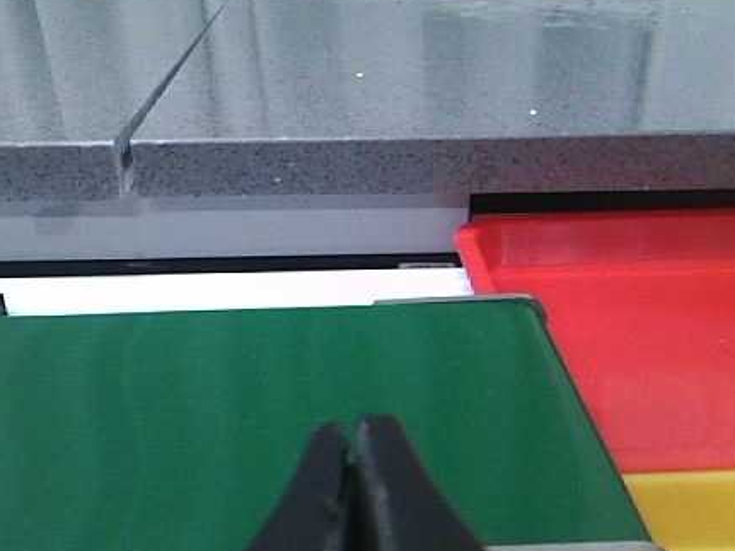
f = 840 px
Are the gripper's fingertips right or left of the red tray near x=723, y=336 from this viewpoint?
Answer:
left
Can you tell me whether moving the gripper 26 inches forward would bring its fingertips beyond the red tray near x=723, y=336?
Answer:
yep
